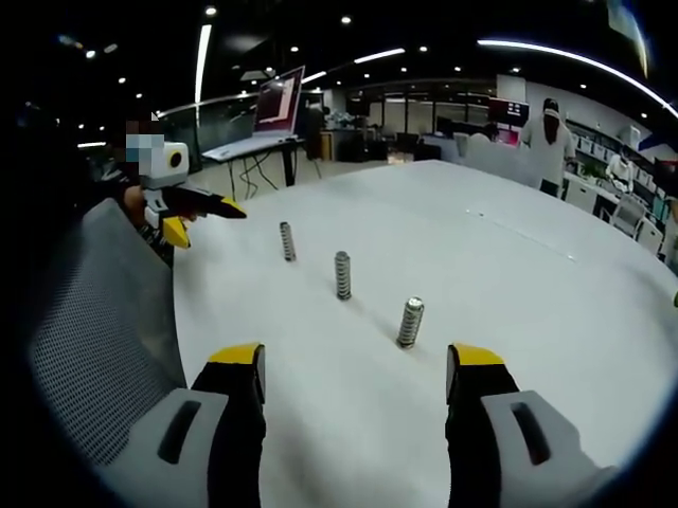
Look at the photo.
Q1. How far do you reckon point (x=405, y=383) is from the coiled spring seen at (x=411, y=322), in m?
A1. 0.05 meters

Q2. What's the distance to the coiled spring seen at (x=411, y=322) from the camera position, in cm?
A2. 17 centimeters

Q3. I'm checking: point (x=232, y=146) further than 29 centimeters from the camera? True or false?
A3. true

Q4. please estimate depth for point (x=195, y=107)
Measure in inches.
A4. 142 inches

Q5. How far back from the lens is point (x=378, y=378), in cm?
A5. 16 centimeters

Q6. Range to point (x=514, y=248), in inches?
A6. 13 inches

